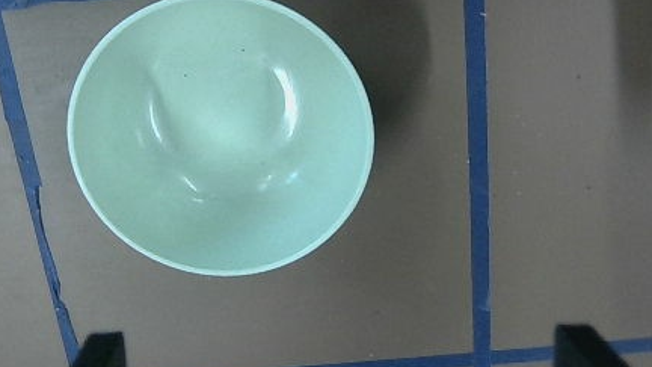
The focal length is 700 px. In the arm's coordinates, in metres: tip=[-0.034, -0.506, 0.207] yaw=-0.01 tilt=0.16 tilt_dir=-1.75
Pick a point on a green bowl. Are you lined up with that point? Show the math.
Green bowl: at (222, 129)
Where the gripper would land: (318, 106)
Error right in the picture ≈ -0.050 m
Error up in the picture ≈ -0.017 m
Picture right, in the arm's axes = (cos(yaw), sin(yaw)) = (cos(-0.01), sin(-0.01)) = (1.000, -0.010)
Picture up, in the arm's axes = (-sin(yaw), cos(yaw)) = (0.010, 1.000)
Move = error right × picture right + error up × picture up = -0.050 × (1.000, -0.010) + (-0.017) × (0.010, 1.000) = (-0.050, -0.017) m
New position = tip + move = (-0.034, -0.506) + (-0.050, -0.017) = (-0.084, -0.523) m
Length of the move = √((-0.050)² + (-0.017)²) = 0.053 m
Lined up (within 0.02 m)? 0.053 ≥ 0.02, so no
